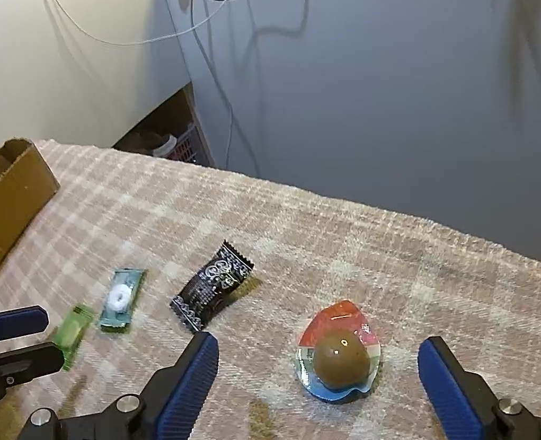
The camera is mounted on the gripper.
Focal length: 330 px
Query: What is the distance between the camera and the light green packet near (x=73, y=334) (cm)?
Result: 18.3 centimetres
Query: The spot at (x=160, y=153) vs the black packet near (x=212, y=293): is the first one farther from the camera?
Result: yes
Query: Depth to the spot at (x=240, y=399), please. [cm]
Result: 14.0 centimetres
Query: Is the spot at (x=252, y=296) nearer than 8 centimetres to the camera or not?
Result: no
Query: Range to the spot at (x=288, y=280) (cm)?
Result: 18.0 centimetres
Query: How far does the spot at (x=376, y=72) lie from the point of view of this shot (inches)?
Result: 20.8 inches
